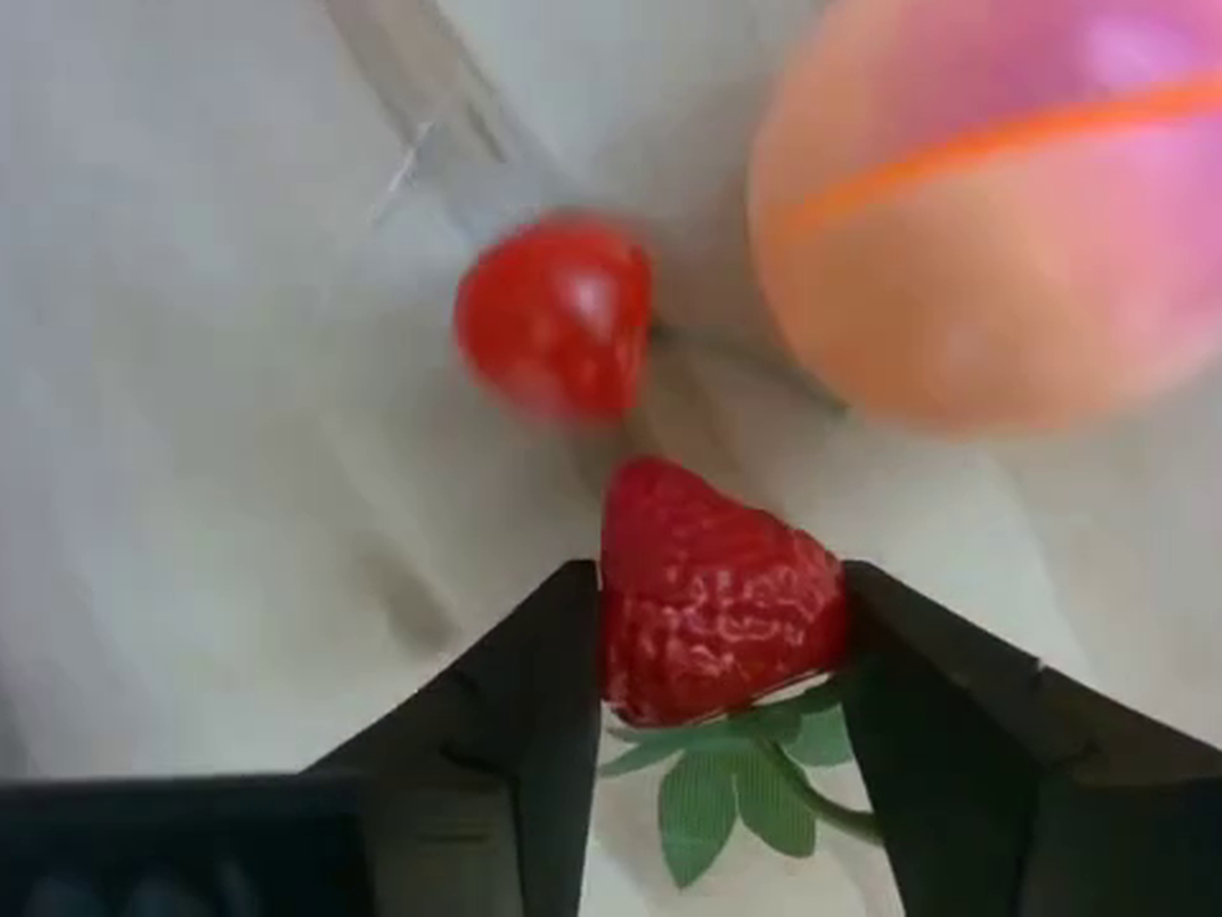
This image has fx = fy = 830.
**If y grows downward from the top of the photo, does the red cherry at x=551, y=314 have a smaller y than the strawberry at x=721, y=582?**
yes

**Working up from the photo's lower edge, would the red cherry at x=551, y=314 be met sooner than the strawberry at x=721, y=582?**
no

